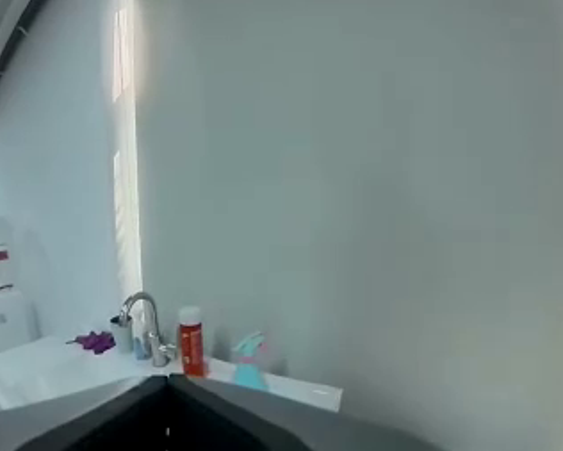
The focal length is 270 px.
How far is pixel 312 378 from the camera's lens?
0.773m

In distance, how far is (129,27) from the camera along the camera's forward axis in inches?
36.01

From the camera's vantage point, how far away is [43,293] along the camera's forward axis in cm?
111.7

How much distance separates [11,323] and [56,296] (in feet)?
1.506

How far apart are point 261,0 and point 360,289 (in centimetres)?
88.6

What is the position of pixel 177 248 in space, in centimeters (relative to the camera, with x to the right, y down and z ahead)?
(-36.7, 8.3, 91.7)

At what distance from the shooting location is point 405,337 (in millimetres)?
691

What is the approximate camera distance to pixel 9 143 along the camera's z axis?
1263 millimetres

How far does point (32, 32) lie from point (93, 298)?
1853 millimetres

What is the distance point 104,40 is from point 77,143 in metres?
0.456

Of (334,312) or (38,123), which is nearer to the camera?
(334,312)

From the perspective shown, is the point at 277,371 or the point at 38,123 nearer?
the point at 277,371

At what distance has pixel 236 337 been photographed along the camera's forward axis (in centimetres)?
85.5

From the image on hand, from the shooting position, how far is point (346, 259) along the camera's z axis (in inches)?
28.89

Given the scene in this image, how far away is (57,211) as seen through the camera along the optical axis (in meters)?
0.985

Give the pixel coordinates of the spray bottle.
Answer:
[244,353]

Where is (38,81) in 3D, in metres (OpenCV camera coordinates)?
(-1.322, -0.920, 1.042)

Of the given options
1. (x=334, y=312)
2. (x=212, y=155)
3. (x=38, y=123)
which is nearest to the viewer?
(x=334, y=312)
